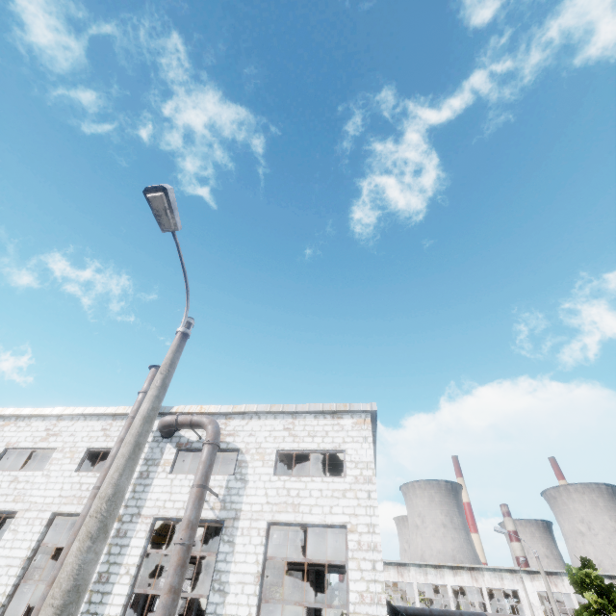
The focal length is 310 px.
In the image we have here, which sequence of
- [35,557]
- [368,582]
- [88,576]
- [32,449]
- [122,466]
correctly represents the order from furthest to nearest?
[32,449] → [35,557] → [368,582] → [122,466] → [88,576]

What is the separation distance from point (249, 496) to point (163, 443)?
488 centimetres

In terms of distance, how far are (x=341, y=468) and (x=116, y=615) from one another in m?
12.5

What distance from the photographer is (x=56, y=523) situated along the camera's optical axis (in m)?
13.2

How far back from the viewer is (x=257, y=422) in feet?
45.7

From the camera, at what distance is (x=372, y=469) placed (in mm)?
11859

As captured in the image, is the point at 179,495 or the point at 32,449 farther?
the point at 32,449

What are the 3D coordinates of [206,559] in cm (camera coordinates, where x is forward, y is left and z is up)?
(2489, 821, -2034)

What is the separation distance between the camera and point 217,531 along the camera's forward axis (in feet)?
88.3

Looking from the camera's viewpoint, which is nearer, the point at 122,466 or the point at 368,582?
the point at 122,466

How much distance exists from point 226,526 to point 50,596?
9.13 meters

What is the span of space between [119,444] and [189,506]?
440 cm

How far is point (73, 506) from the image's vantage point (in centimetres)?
1253

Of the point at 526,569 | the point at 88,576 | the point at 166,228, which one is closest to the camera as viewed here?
the point at 88,576

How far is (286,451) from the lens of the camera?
42.3ft

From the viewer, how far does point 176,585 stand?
30.7 ft

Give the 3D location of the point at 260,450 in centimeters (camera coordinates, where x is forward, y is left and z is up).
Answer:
(1299, 201, -603)

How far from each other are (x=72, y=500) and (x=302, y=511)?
965 centimetres

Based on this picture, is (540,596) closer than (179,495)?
No

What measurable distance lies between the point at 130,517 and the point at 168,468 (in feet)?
6.54

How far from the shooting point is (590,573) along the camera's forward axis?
993 inches

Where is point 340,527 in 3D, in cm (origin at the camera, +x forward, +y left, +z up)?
(1084, -113, -774)

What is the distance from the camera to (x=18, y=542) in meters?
11.9
